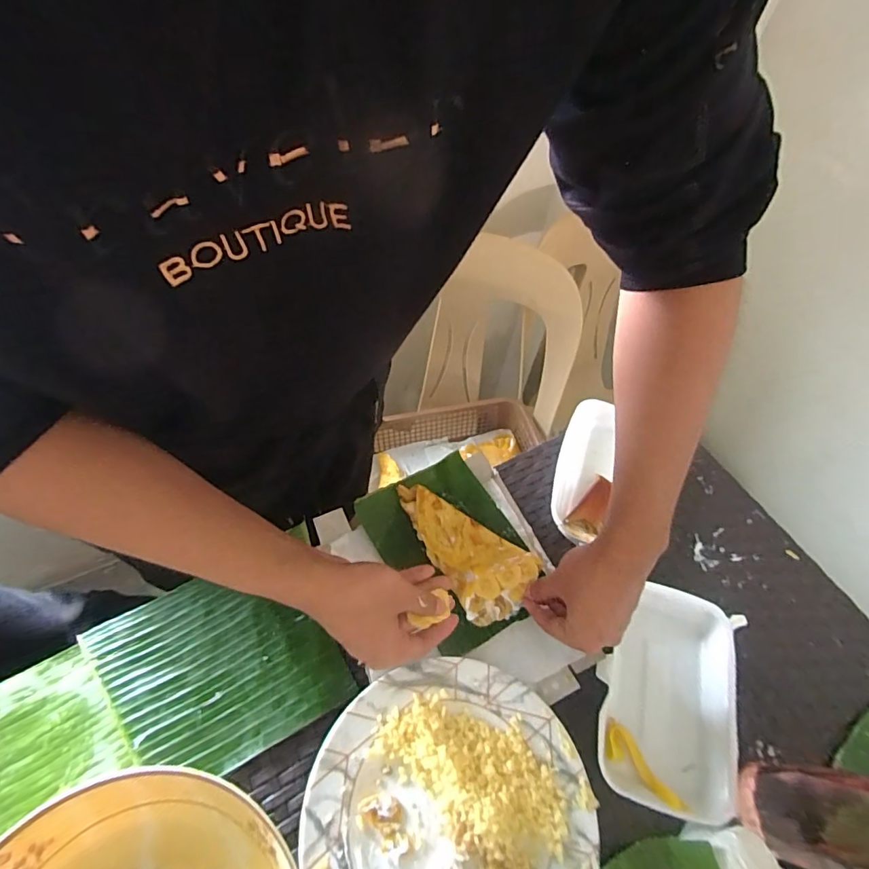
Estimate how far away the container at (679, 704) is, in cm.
42.5
